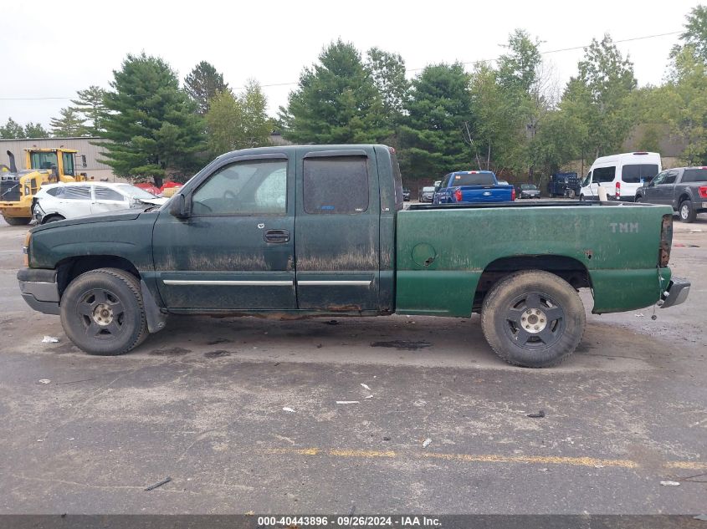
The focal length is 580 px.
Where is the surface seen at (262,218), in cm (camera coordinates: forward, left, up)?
(525, 83, 42)

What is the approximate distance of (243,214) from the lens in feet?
17.4

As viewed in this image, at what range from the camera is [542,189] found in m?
45.4

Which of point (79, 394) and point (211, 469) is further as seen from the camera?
point (79, 394)

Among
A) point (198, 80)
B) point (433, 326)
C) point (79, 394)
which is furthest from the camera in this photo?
point (198, 80)

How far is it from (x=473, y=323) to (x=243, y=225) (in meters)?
3.04

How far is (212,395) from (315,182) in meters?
2.07

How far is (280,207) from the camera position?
5.26m

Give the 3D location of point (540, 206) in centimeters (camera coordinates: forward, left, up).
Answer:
(609, -196, 62)

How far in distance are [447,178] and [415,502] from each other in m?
21.3

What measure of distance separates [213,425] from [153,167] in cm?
3924

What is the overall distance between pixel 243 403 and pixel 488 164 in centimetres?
4296

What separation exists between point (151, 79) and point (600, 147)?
3149cm

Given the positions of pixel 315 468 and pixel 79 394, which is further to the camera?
pixel 79 394

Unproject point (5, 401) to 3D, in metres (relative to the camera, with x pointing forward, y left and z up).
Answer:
(4.54, 2.73, -1.08)

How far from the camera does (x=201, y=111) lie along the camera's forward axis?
70875 mm

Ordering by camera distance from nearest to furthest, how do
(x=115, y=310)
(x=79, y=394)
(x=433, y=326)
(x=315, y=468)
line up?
1. (x=315, y=468)
2. (x=79, y=394)
3. (x=115, y=310)
4. (x=433, y=326)

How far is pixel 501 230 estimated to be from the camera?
499 centimetres

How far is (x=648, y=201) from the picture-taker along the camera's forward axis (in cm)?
2003

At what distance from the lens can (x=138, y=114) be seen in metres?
39.3

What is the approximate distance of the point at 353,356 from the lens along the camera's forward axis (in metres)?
5.59

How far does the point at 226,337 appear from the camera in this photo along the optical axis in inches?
250

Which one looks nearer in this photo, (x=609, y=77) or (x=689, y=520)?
(x=689, y=520)
